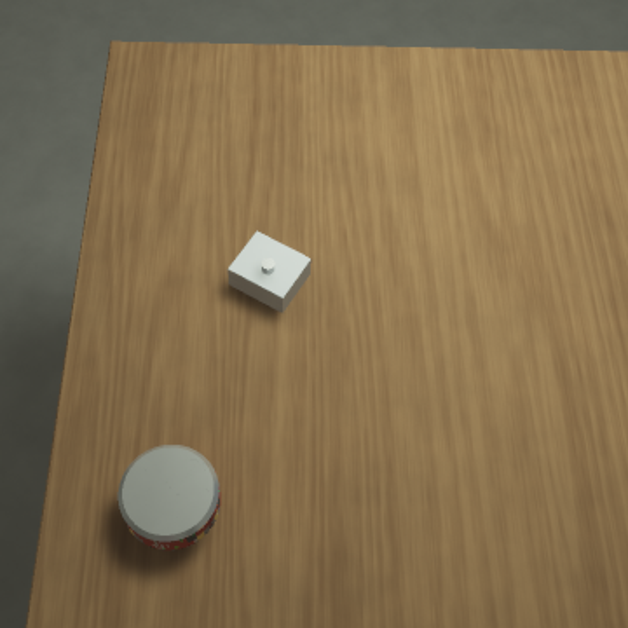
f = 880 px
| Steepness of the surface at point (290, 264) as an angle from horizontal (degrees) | 0 |
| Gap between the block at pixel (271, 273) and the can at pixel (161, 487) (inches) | 6.8 |
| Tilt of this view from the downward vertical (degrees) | 30 |
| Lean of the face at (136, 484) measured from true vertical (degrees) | 90 |
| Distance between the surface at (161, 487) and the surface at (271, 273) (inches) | 9.3 |
